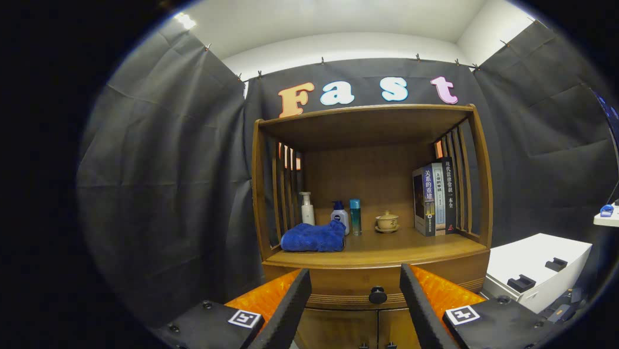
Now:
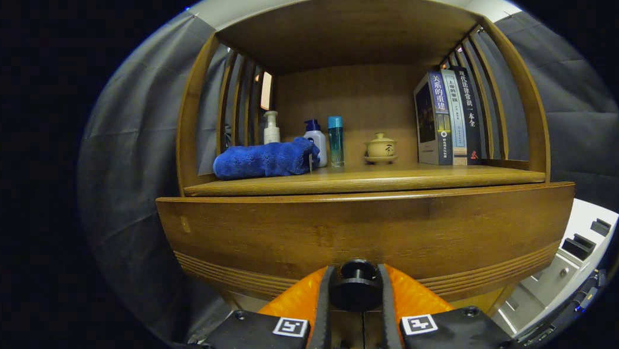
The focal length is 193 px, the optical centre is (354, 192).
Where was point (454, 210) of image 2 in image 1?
hidden
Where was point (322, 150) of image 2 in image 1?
[347, 225]
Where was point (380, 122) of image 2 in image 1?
[386, 196]
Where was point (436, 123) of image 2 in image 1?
[425, 208]
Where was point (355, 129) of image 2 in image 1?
[368, 205]
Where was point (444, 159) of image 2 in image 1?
[429, 232]
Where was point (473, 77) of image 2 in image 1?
[455, 164]
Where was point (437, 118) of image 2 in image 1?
[425, 205]
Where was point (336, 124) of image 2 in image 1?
[356, 206]
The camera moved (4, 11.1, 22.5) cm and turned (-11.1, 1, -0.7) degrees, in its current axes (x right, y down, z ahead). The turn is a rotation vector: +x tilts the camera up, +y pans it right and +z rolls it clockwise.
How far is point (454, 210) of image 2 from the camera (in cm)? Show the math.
Match in image 1: hidden, so can't triangulate
Depth ≈ 14.3 cm
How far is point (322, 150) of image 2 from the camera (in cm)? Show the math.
Match in image 1: (347, 225)
Lens distortion: too large to triangulate
Depth ≈ 48.1 cm
